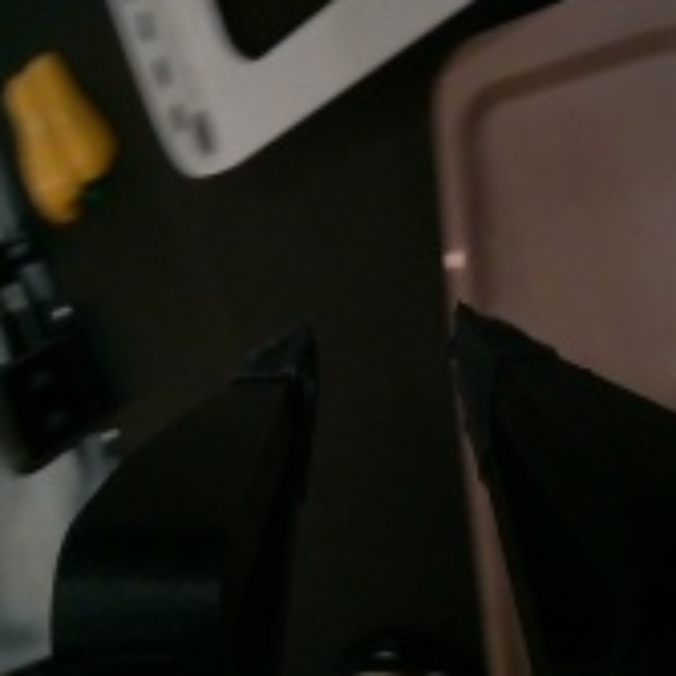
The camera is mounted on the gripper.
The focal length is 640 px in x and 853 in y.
Between the surface at (483,641) and the surface at (499,143), the distance is 162 mm.
Comparing the surface at (439,669) with the surface at (82,540), the object at greater depth is the surface at (439,669).
Measured from the camera, the surface at (621,10) is 180 mm away.
The surface at (483,641) lies at roughly 281 mm from the camera.
The range from the camera to the surface at (560,212) is 213 mm.
